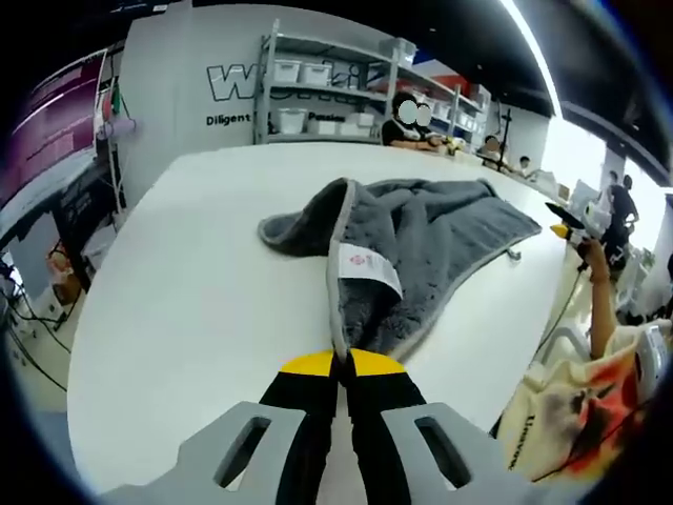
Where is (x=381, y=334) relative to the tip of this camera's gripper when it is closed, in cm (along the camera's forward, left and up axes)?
(1.7, -3.0, -0.4)

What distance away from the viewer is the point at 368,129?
2463 mm

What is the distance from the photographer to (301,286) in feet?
0.611

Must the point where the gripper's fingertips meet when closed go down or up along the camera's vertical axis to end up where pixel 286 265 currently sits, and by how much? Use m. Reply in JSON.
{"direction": "up", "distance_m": 0.038}

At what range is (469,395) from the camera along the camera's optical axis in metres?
0.109

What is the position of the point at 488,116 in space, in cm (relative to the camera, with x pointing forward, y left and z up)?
(376.5, -358.6, 329.4)

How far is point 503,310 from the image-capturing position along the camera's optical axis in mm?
177

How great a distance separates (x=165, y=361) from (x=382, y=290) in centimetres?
15.9

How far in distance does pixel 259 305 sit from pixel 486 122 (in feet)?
19.763

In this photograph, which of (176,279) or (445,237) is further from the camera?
(445,237)

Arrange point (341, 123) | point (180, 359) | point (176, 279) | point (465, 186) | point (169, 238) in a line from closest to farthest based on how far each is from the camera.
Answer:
point (180, 359) → point (176, 279) → point (169, 238) → point (465, 186) → point (341, 123)

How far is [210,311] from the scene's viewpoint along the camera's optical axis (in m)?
0.147

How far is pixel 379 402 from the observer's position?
67 millimetres

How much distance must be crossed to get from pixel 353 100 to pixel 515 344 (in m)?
3.366

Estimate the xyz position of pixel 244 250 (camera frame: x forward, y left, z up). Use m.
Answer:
(0.218, 0.100, 0.001)

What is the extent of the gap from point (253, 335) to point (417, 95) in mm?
3506

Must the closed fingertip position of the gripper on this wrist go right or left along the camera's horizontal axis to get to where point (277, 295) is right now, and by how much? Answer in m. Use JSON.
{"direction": "left", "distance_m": 0.049}

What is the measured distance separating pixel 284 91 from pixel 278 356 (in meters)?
2.923

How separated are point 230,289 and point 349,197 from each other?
12.5 centimetres

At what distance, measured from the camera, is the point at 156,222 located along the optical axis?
9.96 inches

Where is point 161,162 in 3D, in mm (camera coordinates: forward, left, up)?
(1746, 2012, 1005)

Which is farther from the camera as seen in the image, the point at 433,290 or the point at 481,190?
the point at 481,190

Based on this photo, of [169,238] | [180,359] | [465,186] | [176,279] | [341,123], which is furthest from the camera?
[341,123]

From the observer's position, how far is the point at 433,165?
887 mm

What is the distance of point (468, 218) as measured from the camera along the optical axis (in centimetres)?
36.4

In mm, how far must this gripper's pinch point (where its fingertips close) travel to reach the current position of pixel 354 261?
49
